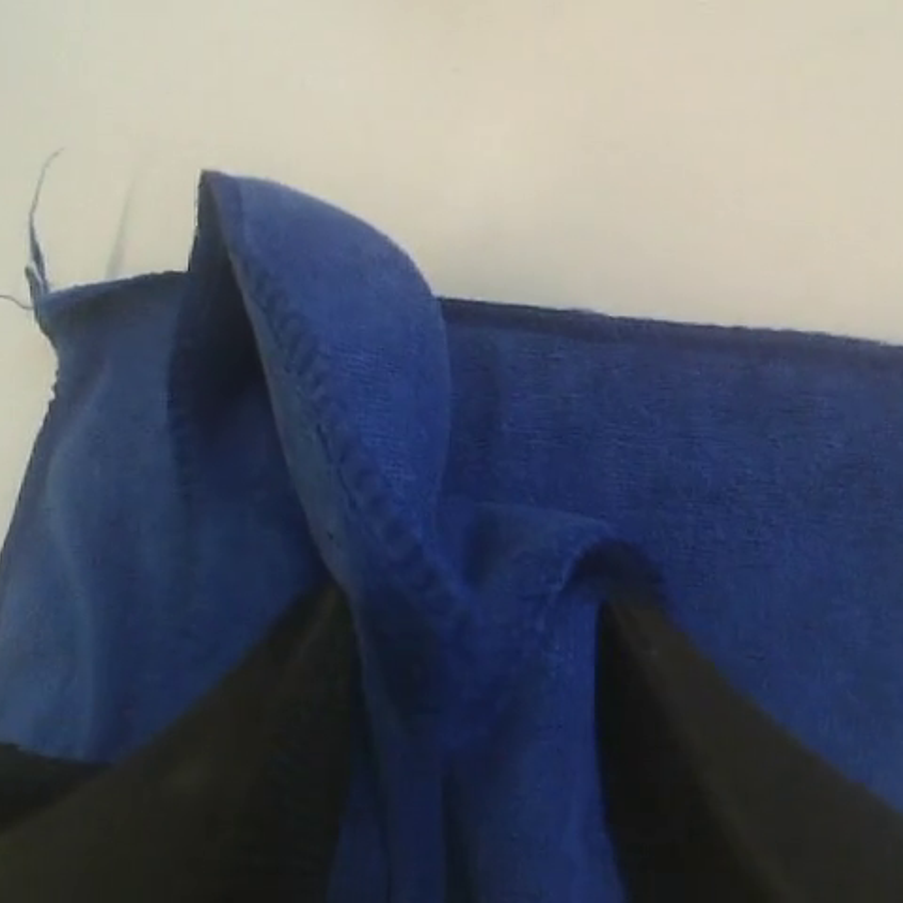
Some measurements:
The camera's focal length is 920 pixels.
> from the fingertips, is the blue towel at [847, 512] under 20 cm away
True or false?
True.
